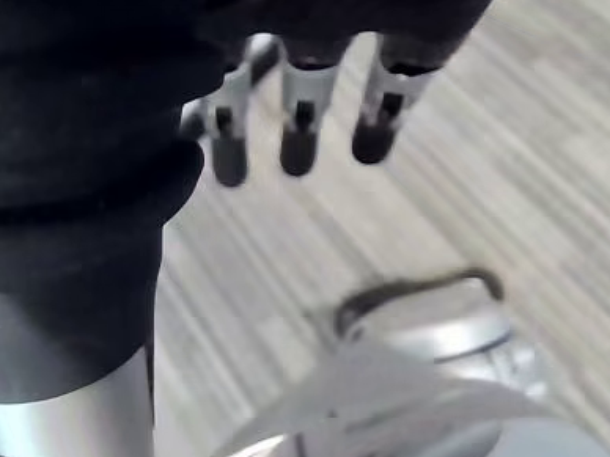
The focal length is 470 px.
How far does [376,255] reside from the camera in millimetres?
624

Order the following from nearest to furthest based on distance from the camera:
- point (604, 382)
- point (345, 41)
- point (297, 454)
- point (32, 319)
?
point (32, 319)
point (345, 41)
point (297, 454)
point (604, 382)

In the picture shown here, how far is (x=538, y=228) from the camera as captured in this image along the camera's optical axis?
1.902 feet

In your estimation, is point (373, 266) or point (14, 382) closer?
point (14, 382)

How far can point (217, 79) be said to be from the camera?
0.221 ft

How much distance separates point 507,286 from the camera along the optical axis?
0.579m

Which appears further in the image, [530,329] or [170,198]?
[530,329]

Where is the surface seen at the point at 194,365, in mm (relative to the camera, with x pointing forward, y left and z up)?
(672, 157, -193)

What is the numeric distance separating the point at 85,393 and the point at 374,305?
1.843ft

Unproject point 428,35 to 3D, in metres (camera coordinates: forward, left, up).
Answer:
(0.098, -0.025, 0.039)

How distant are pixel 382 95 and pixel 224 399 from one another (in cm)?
59.3

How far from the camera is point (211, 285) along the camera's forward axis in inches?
26.92

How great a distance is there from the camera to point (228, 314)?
668mm

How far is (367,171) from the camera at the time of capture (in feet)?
2.117

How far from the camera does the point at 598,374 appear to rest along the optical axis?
0.543m

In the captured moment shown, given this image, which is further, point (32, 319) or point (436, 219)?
point (436, 219)

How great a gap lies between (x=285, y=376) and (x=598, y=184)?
0.440m

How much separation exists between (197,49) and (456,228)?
578mm

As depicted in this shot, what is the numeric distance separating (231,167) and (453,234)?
1.579ft

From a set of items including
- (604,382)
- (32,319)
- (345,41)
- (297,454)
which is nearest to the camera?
(32,319)

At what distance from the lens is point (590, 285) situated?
55.8 centimetres

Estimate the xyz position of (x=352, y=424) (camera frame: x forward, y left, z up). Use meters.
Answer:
(0.192, -0.018, -0.077)

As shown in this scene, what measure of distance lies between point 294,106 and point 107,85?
10.5cm
